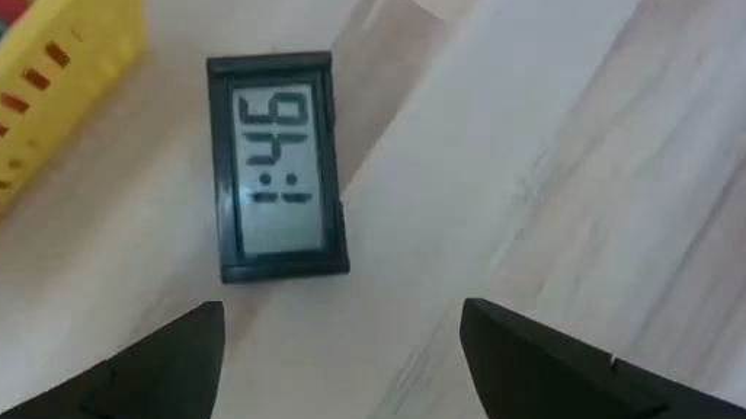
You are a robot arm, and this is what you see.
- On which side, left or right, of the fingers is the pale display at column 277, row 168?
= left
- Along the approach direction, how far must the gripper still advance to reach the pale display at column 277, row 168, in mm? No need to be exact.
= 33
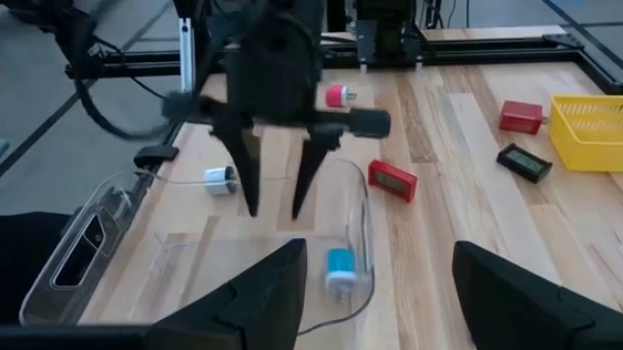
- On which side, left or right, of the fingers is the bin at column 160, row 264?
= left
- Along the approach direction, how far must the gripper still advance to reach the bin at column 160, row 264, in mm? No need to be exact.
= 255
